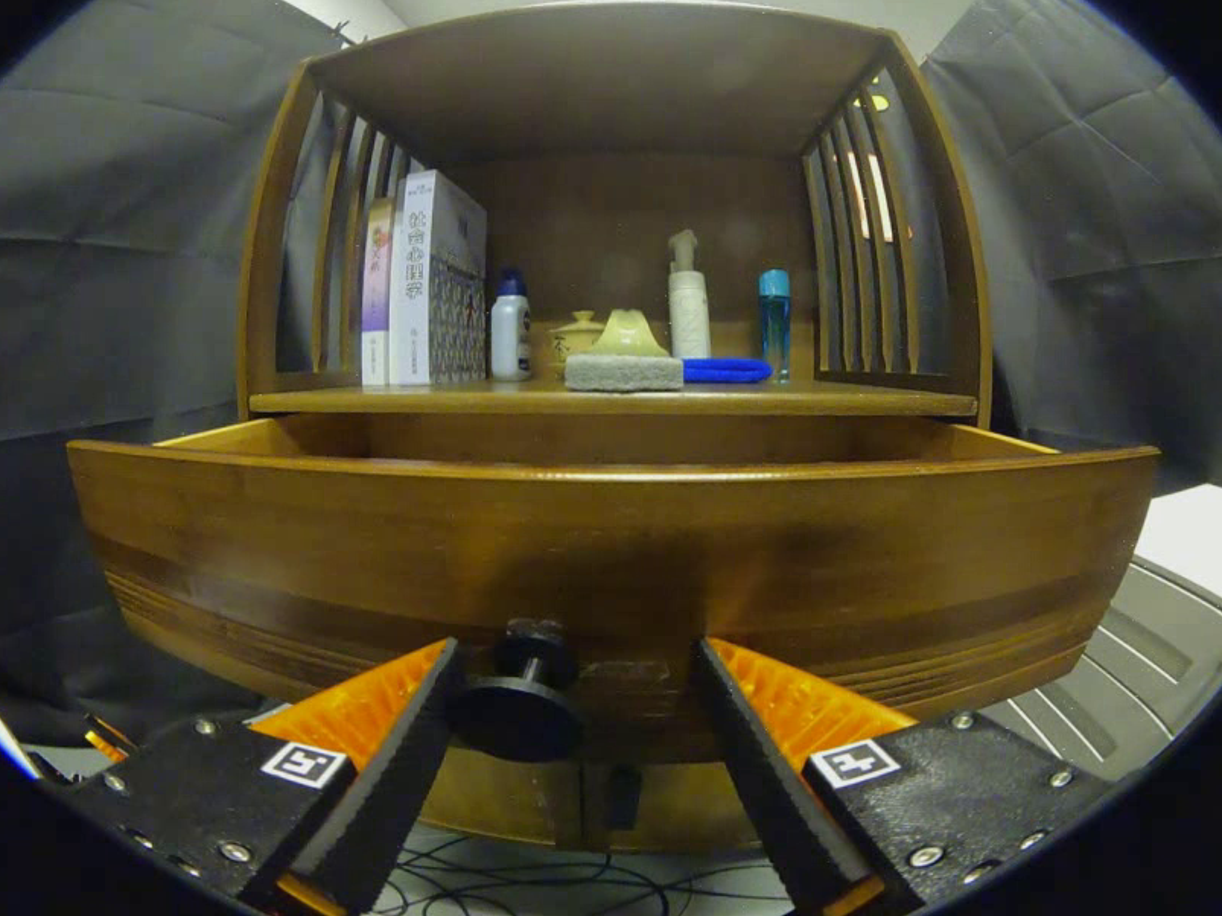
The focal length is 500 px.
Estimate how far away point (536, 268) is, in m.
0.636
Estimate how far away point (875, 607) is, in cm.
13.2
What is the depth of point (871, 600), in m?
0.132
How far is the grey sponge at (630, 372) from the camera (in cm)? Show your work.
True span ≈ 7.2 cm
Edge pixels: (565, 372), (682, 372)
Span in the image = 682 - 565 = 117 px
Distance = focal length * true span / span in the image = 500 * 7.2 / 117 = 30.8 cm
